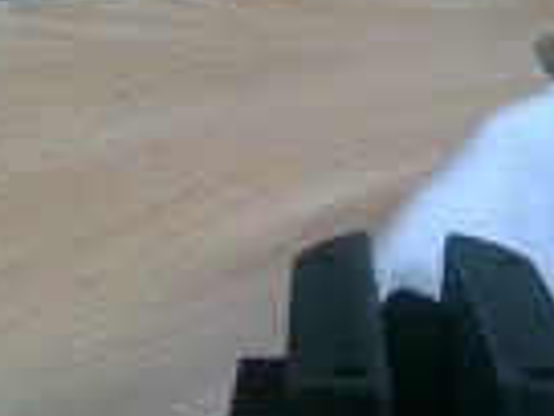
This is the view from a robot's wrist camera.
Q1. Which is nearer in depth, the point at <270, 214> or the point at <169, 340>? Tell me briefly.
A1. The point at <169, 340>.

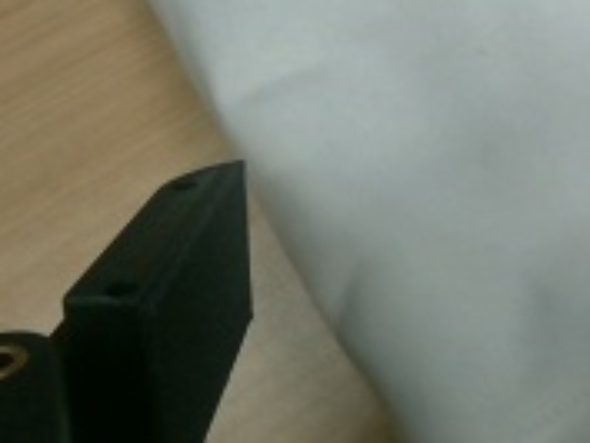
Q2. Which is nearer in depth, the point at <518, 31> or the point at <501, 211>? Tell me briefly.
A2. The point at <501, 211>.

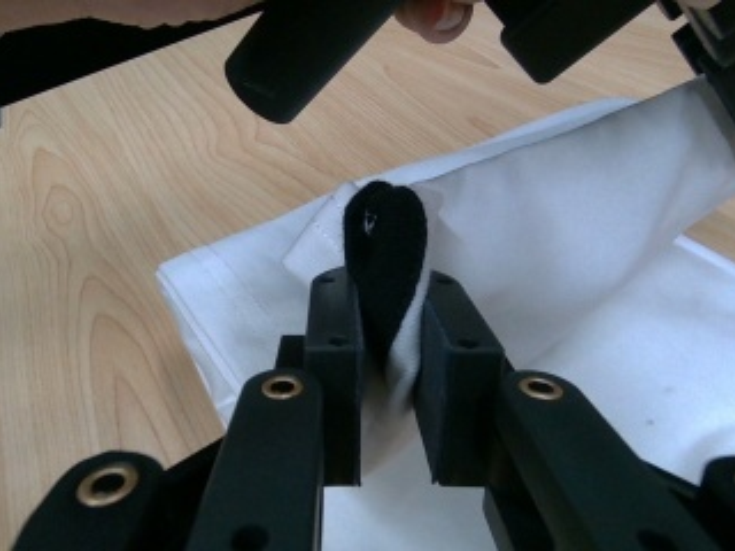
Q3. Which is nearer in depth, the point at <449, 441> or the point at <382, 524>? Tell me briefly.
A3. The point at <449, 441>.

